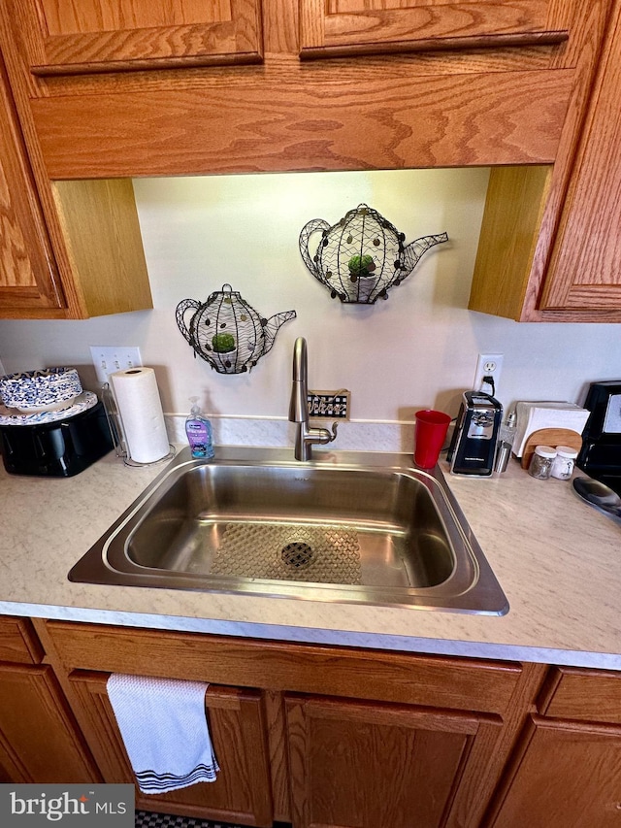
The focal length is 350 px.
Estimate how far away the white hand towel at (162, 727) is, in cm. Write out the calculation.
Endpoints: (161, 679), (161, 794)
Physical size ≈ 24.3 cm
Size in pixels = 794 - 679 = 115 px
Distance = focal length * physical size / size in pixels = 350 * 24.3 / 115 = 74.0 cm
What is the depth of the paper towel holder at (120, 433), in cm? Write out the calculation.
Endpoints: (101, 386), (173, 457)
Physical size ≈ 33.7 cm
Size in pixels = sqrt((173 - 101)^2 + (457 - 386)^2) = 101 px
Distance = focal length * physical size / size in pixels = 350 * 33.7 / 101 = 116.8 cm
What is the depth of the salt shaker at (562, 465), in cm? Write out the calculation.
Endpoints: (567, 447), (561, 480)
Physical size ≈ 9.9 cm
Size in pixels = sqrt((567 - 561)^2 + (480 - 447)^2) = 34 px
Distance = focal length * physical size / size in pixels = 350 * 9.9 / 34 = 101.9 cm
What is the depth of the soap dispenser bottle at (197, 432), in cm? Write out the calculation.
Endpoints: (191, 398), (206, 459)
Physical size ≈ 20.5 cm
Size in pixels = sqrt((206 - 191)^2 + (459 - 398)^2) = 63 px
Distance = focal length * physical size / size in pixels = 350 * 20.5 / 63 = 113.9 cm
